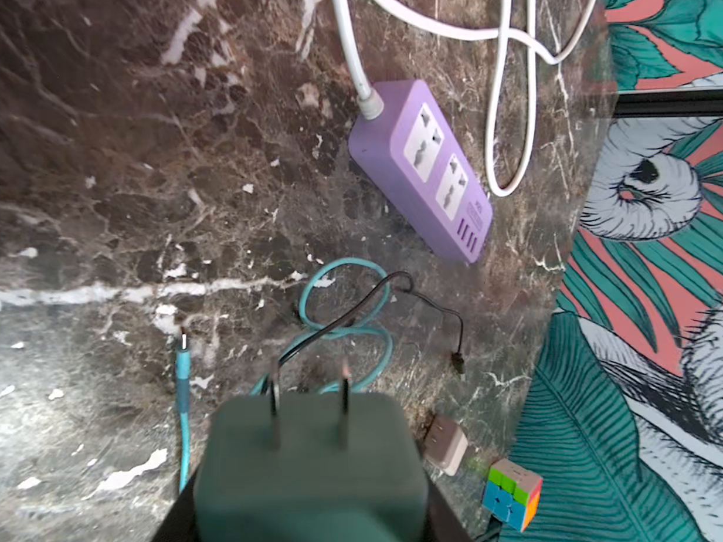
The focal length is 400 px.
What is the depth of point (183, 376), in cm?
18.1
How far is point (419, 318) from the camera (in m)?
0.34
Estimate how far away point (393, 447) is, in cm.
7.4
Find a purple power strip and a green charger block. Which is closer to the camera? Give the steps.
Purple power strip: at (403, 146), depth ≈ 22.7 cm
Green charger block: at (309, 512), depth ≈ 6.6 cm
Depths: 6.6 < 22.7
Closer: green charger block
